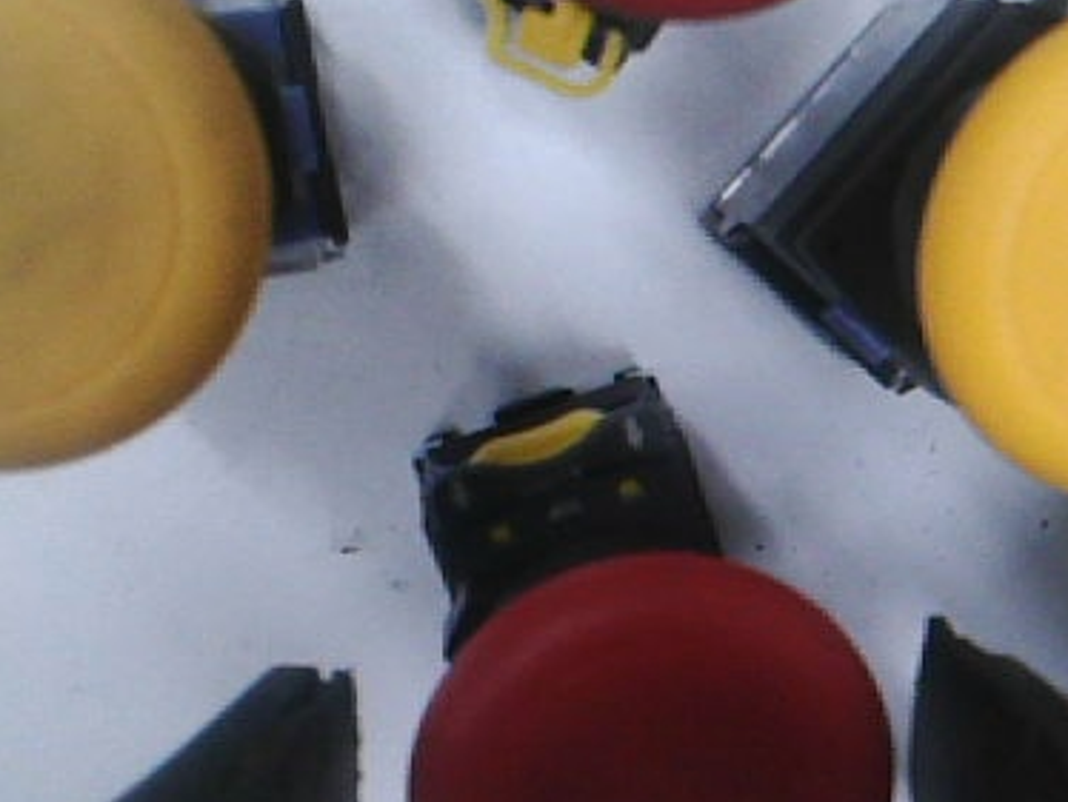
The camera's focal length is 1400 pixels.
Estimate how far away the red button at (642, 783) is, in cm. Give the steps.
True span ≈ 3.7 cm
Edges: (412, 783), (889, 783)
Span in pixels = 889 − 412 = 477 px
Depth = focal length × true span ÷ span in pixels = 1400 × 3.7 ÷ 477 = 10.9 cm
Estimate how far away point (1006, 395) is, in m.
0.104
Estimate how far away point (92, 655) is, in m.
0.176
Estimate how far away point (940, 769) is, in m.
0.121
